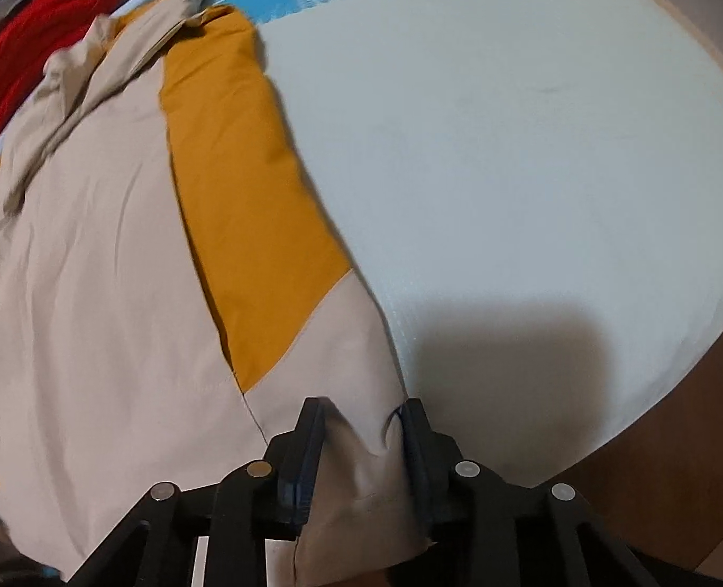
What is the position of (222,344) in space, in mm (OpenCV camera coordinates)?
(-66, 23, 144)

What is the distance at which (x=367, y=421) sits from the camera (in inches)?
4.29

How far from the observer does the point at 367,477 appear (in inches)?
4.02

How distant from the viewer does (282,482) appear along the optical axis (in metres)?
0.067

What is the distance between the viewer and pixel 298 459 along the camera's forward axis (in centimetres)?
7.5

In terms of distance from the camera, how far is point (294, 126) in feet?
0.548

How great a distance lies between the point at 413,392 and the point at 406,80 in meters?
0.174

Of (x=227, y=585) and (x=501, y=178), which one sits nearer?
(x=227, y=585)

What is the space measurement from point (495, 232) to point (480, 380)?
2.65 inches

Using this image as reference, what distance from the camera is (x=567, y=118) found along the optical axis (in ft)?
0.490

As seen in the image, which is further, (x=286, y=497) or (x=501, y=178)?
(x=501, y=178)

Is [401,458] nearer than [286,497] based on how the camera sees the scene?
No

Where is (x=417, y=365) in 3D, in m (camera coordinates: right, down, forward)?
(0.023, 0.030, 0.133)

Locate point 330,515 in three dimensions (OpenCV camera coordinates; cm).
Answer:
(-1.2, 8.4, 10.3)

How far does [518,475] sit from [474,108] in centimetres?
19.0

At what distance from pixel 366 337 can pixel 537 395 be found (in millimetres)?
81

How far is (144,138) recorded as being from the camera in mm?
191

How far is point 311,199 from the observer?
152 millimetres

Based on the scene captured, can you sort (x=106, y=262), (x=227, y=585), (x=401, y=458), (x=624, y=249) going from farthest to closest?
(x=106, y=262) → (x=624, y=249) → (x=401, y=458) → (x=227, y=585)

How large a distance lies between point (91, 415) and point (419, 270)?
8.61 inches

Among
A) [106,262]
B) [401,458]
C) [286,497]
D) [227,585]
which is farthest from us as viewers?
[106,262]

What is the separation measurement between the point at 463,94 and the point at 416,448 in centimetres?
18.2

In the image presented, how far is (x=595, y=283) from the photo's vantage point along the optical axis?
0.427ft
